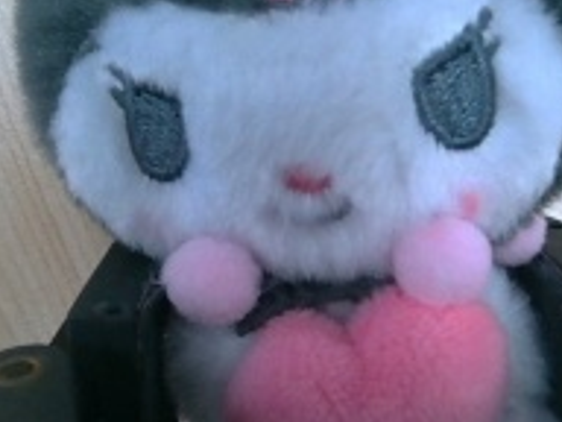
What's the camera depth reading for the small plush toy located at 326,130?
68 mm
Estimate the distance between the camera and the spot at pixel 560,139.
71 mm
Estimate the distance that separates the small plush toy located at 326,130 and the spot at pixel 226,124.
11 mm
